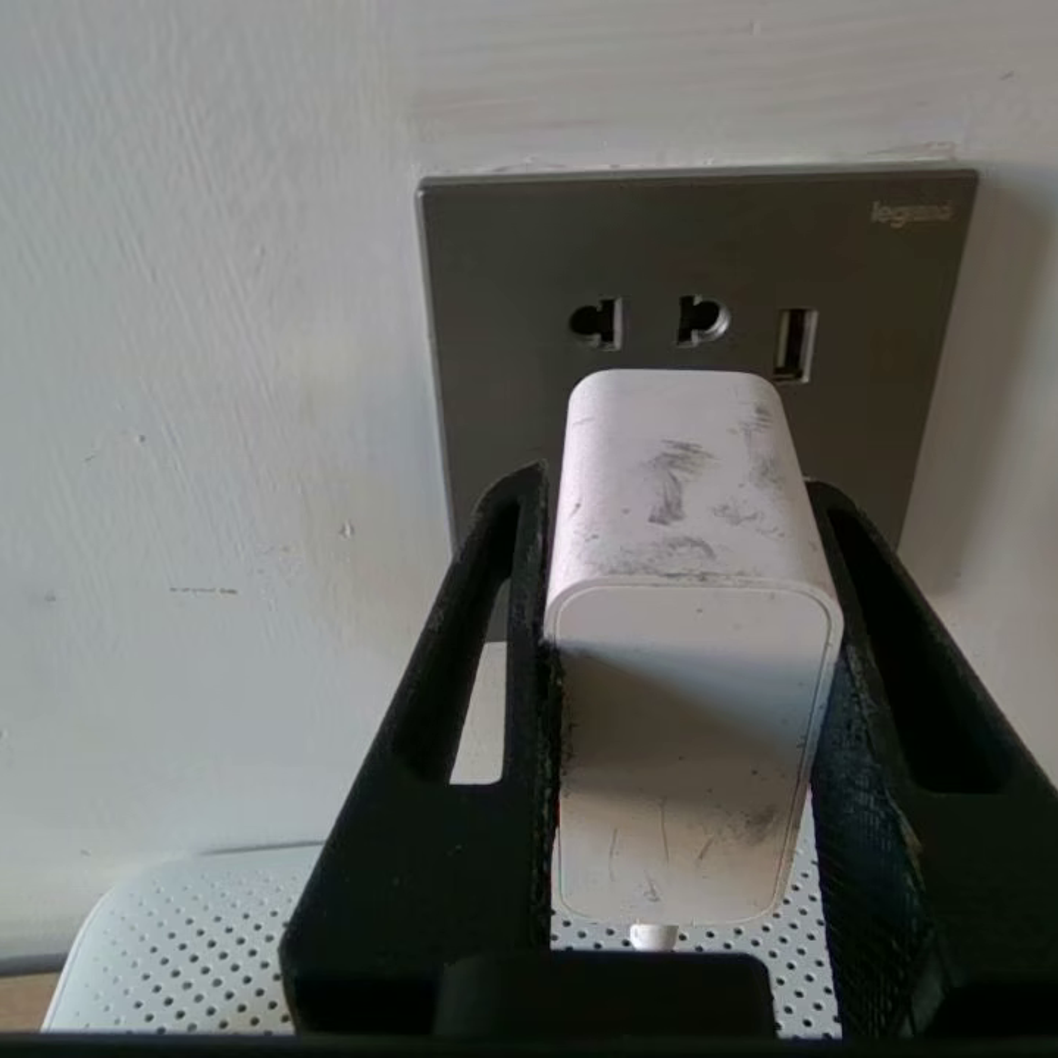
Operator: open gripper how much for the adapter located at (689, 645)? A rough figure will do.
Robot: roughly 3 centimetres
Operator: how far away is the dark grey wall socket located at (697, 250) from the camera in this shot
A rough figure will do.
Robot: roughly 15 centimetres
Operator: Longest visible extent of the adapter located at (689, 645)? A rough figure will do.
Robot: roughly 7 centimetres
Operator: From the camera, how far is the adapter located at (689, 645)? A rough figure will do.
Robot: roughly 9 centimetres
